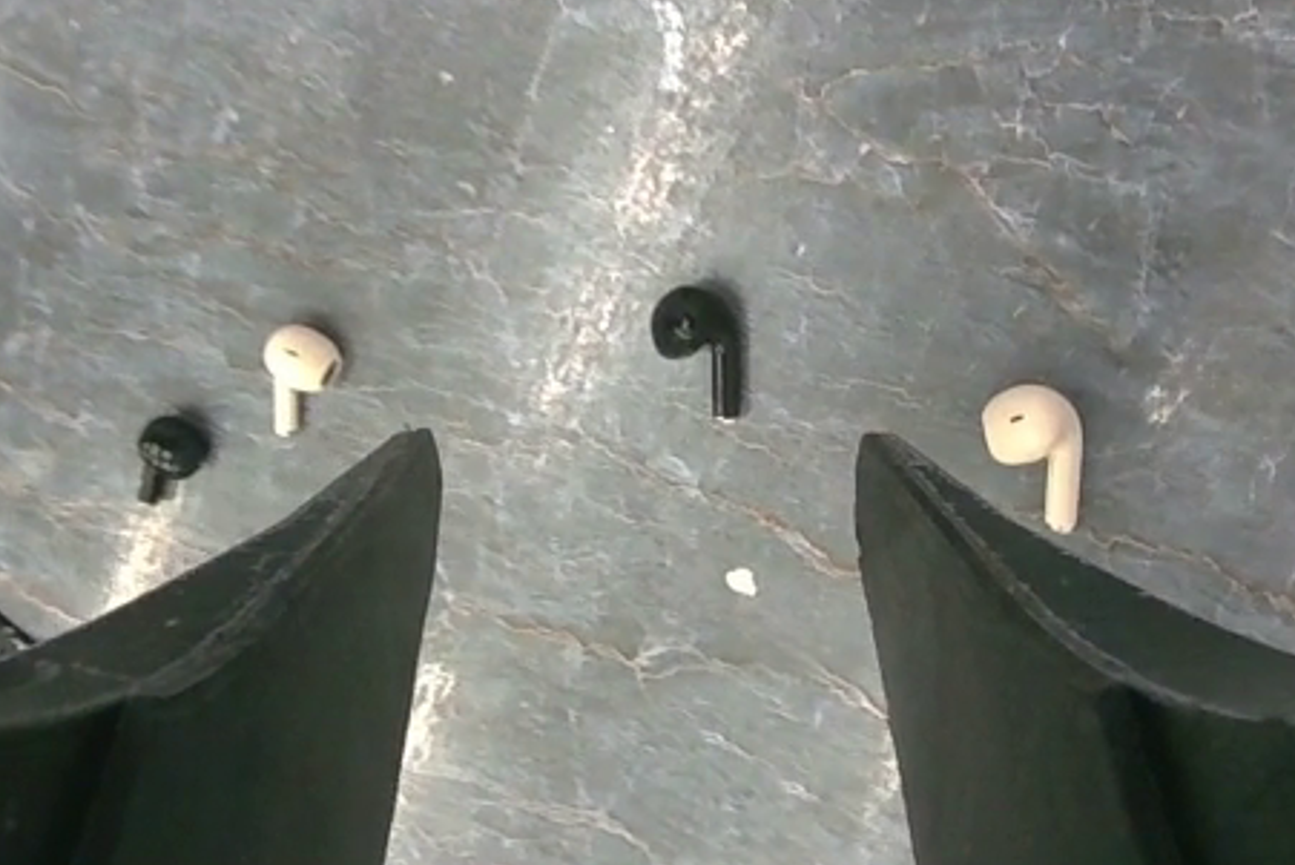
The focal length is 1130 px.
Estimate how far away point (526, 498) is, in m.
0.27
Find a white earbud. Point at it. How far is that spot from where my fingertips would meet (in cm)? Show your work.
Where the fingertips would meet: at (646, 464), depth ≈ 14.9 cm
White earbud: at (1038, 438), depth ≈ 21.8 cm
Ahead = object depth - fingertip depth = 21.8 - 14.9 = 6.9 cm
Right of the fingertips ≈ 7.5 cm
Down from the fingertips ≈ 0.5 cm
Straight-line distance = √(ahead² + right² + down²) = √(6.9² + 7.5² + 0.5²) = 10.2 cm
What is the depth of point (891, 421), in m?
0.24
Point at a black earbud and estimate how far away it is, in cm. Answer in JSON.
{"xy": [167, 449], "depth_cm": 30.1}
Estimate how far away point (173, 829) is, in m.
0.07
